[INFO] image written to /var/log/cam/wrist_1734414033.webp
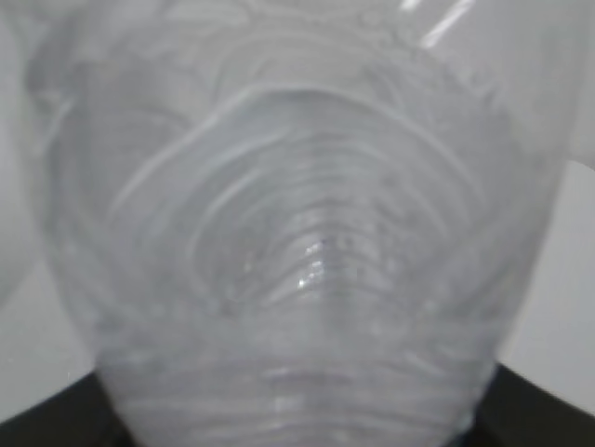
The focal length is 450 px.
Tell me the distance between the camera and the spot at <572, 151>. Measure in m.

Around 0.466 meters.

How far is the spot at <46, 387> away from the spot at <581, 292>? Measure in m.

I'd say 0.376 meters.

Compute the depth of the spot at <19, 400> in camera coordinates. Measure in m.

That's 0.242 meters.

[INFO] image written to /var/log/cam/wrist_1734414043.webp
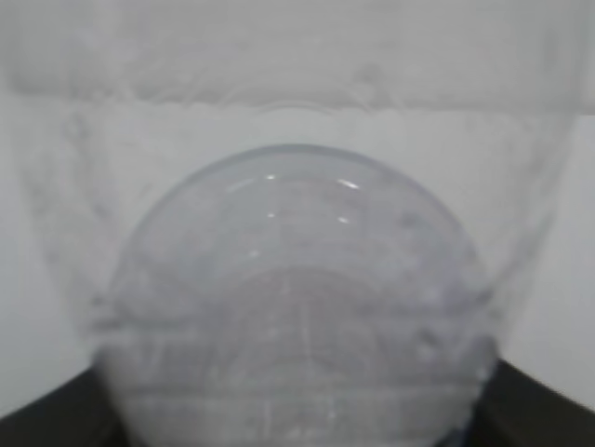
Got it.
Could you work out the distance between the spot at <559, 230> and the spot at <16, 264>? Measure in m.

Estimated: 0.291 meters.

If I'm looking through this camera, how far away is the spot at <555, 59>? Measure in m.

That's 0.318 meters.

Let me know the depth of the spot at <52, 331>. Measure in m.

I'd estimate 0.213 meters.

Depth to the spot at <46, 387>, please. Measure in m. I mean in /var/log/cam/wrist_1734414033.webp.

The camera is 0.249 meters from the spot at <46, 387>.

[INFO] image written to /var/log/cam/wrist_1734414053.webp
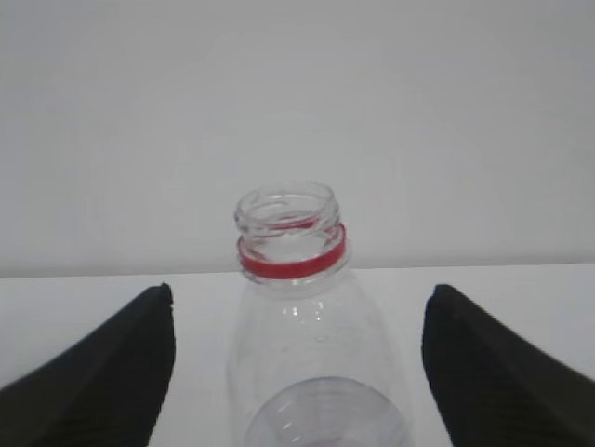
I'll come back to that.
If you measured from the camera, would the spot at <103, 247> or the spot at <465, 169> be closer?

The spot at <465, 169> is closer to the camera.

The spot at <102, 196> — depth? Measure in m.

Around 0.491 meters.

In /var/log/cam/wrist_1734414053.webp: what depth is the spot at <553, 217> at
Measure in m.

The camera is 0.444 meters from the spot at <553, 217>.

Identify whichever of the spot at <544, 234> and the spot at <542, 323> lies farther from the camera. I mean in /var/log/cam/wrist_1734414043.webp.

The spot at <544, 234> is deeper.

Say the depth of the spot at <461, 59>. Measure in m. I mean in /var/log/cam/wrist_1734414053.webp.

The spot at <461, 59> sits about 0.388 meters away.

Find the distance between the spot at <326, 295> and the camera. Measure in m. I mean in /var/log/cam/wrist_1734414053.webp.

It's 0.437 meters away.

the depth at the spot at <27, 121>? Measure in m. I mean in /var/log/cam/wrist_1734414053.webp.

Approximately 0.461 meters.

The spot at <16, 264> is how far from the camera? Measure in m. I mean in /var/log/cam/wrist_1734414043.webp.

It's 0.248 meters away.

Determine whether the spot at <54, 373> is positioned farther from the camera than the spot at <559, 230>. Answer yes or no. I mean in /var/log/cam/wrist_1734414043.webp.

no

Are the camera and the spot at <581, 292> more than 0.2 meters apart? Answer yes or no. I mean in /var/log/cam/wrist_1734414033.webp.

yes

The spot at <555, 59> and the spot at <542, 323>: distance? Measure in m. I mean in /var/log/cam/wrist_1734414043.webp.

Straight line: 0.204 meters.

